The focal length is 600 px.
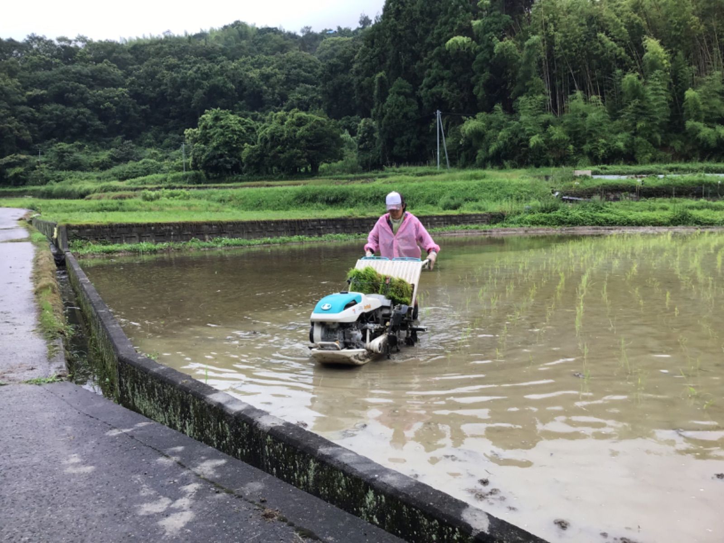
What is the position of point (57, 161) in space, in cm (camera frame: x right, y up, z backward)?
(-2961, 1066, -5859)

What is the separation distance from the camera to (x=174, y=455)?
3057 mm

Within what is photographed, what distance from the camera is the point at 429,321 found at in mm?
7902

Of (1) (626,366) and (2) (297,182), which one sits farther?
(2) (297,182)

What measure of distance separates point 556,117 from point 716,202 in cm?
1622

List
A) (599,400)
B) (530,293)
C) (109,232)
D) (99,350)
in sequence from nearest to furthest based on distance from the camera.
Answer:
(599,400)
(99,350)
(530,293)
(109,232)

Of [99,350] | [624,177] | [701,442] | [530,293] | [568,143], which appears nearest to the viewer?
[701,442]

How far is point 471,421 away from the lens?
13.8 feet

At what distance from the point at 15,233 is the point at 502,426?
62.3 ft

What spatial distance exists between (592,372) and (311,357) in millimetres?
2683

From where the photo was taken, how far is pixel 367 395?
4961mm

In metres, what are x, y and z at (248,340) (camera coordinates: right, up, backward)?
(-1.32, -0.79, -6.98)

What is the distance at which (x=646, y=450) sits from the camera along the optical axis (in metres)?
3.66

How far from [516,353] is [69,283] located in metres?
10.1

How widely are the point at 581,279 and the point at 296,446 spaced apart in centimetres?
922

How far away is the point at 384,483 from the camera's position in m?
2.38

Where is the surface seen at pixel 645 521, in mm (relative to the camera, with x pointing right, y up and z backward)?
(1342, -1179, -2850)

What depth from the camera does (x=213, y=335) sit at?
7.25 metres

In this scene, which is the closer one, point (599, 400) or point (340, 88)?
point (599, 400)

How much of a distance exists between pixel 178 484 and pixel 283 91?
73.0 m

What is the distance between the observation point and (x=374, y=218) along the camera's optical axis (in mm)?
23672

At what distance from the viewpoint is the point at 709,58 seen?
37062 mm
